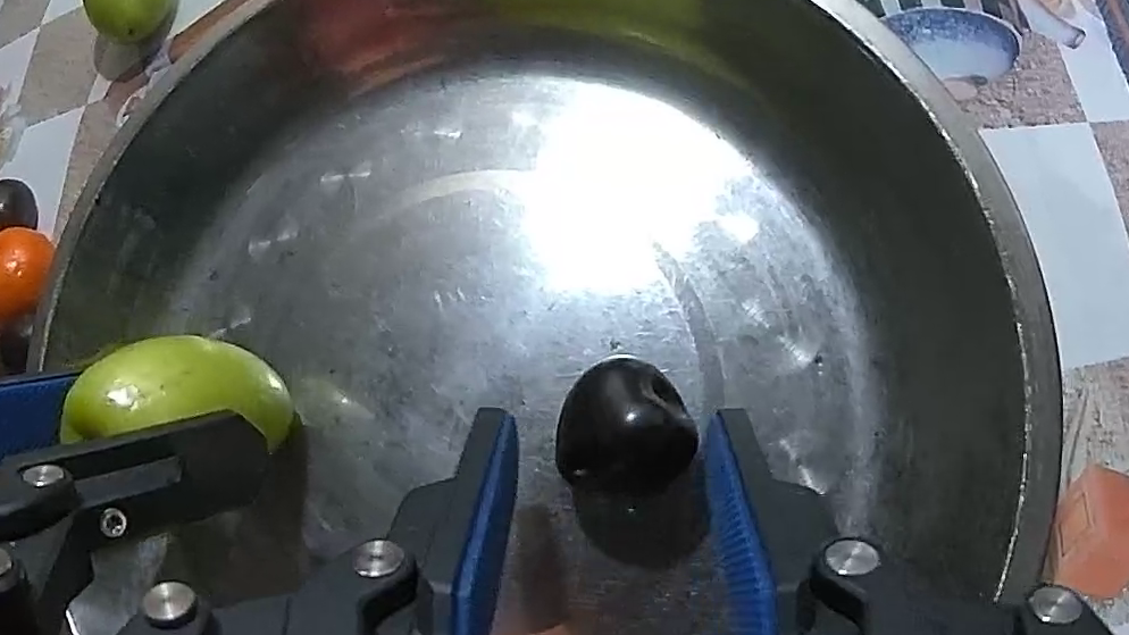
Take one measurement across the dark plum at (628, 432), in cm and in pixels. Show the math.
Real size ≈ 2.6 cm
Edge pixels: (623, 496), (634, 357)
Size in pixels = √((634 − 623)² + (496 − 357)²) = 139 px
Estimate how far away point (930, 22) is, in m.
0.17
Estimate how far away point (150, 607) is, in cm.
6.1
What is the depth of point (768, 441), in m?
0.14
